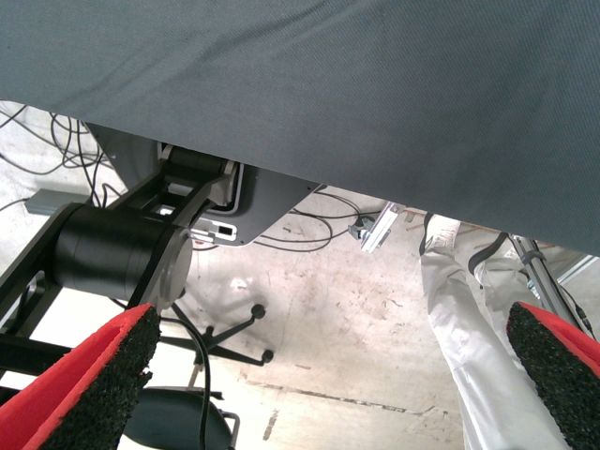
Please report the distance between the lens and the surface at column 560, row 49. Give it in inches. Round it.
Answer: 6 in or so.
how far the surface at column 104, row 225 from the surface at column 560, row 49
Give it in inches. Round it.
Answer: About 20 in.
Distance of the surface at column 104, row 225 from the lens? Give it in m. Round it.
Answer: 0.49 m, roughly.
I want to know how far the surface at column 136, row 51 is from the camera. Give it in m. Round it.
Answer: I'd estimate 0.17 m.
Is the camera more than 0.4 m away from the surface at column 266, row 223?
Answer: Yes
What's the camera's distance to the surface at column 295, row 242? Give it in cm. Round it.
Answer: Around 158 cm.
